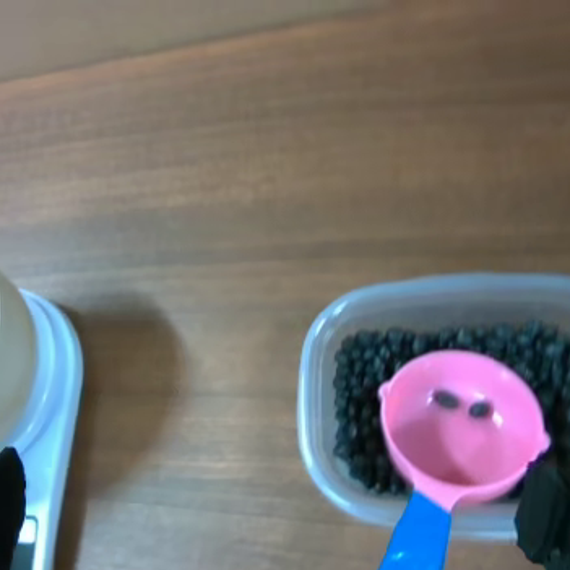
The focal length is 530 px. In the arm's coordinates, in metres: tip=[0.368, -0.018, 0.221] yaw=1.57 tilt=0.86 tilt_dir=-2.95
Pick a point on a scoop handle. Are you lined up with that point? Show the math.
Scoop handle: pixel (418, 549)
Spot straight below the gripper: (359, 508)
Gap right in the image ≈ 0.025 m
Gap up in the image ≈ -0.017 m
Image right, in the arm's axes = (cos(yaw), sin(yaw)) = (cos(1.57), sin(1.57)) = (0.001, 1.000)
Image up, in the arm's axes = (-sin(yaw), cos(yaw)) = (-1.000, 0.001)
Move = gap right * image right + gap up * image up = 0.025 * (0.001, 1.000) + (-0.017) * (-1.000, 0.001) = (0.017, 0.025) m
Target = tip + move = (0.368, -0.018) + (0.017, 0.025) = (0.385, 0.007) m
Length of the move = sqrt(0.017^2 + 0.025^2) = 0.030 m
Lined up (within 0.02 m)? 0.030 >= 0.02, so no
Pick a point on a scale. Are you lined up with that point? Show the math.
Scale: pixel (43, 437)
Spot straight below the gripper: (359, 508)
Gap right in the image ≈ -0.210 m
Gap up in the image ≈ 0.043 m
Image right, in the arm's axes = (cos(yaw), sin(yaw)) = (cos(1.57), sin(1.57)) = (0.001, 1.000)
Image up, in the arm's axes = (-sin(yaw), cos(yaw)) = (-1.000, 0.001)
Move = gap right * image right + gap up * image up = -0.210 * (0.001, 1.000) + 0.043 * (-1.000, 0.001) = (-0.043, -0.210) m
Target = tip + move = (0.368, -0.018) + (-0.043, -0.210) = (0.325, -0.228) m
Length of the move = sqrt((-0.043)^2 + (-0.210)^2) = 0.214 m
Lined up (within 0.02 m)? 0.214 >= 0.02, so no
